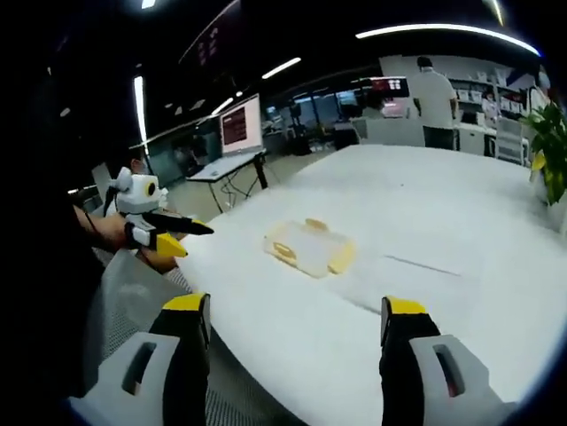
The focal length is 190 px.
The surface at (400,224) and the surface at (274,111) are 541.1 centimeters apart.
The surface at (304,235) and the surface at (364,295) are 19.9 centimeters apart.
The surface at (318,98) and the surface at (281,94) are 107.1 centimeters apart.
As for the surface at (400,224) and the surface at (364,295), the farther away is the surface at (400,224).
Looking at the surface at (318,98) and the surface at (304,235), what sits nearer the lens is the surface at (304,235).
